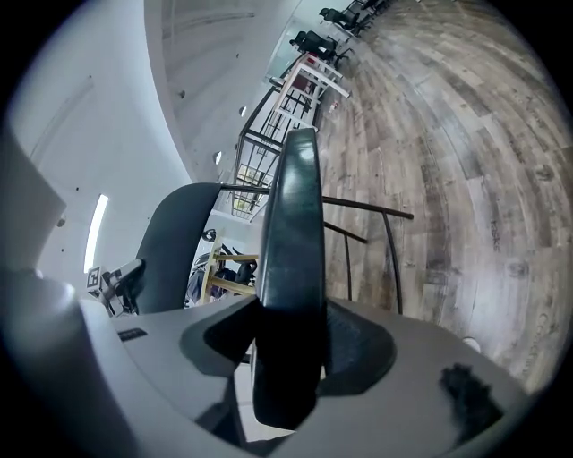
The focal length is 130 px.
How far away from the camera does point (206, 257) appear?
4.754 feet

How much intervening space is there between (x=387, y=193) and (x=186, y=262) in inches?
34.86

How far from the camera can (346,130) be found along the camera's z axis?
1.074 metres

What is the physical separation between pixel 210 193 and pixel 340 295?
0.805 m

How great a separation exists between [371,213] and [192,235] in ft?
2.651

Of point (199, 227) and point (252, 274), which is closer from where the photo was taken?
point (199, 227)

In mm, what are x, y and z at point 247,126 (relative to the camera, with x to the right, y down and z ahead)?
(-588, -1460, 1566)

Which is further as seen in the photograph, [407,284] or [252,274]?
[252,274]

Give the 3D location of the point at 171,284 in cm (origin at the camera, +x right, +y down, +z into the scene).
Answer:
(-29.8, 13.8, 26.1)

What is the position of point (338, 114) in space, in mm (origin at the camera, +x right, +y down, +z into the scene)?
(605, -1419, 1292)

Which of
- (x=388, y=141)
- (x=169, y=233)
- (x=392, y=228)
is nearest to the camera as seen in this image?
(x=169, y=233)

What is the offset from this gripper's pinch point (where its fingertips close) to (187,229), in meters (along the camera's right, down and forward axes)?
(-0.268, -0.056, 0.206)

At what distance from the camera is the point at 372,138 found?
0.758 m

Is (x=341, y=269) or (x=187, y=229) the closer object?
(x=187, y=229)

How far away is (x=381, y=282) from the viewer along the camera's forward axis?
523 millimetres

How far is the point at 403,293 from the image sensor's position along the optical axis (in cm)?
41.8

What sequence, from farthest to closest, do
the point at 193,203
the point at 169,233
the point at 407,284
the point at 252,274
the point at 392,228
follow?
the point at 252,274
the point at 392,228
the point at 407,284
the point at 193,203
the point at 169,233

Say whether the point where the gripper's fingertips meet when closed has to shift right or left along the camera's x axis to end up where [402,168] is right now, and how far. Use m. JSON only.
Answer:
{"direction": "right", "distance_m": 0.591}

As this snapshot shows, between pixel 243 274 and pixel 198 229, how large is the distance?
1363mm

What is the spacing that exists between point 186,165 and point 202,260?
7.898ft

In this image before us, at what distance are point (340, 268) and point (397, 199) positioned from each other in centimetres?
49.9

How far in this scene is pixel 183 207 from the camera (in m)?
0.327

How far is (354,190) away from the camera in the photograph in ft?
2.731

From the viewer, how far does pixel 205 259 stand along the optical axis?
1.427 m

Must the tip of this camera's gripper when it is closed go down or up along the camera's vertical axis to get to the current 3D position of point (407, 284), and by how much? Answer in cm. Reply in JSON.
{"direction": "down", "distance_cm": 16.6}

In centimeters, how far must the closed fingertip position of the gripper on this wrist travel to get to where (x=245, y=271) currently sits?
161.0

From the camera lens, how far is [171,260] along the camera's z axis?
0.279m
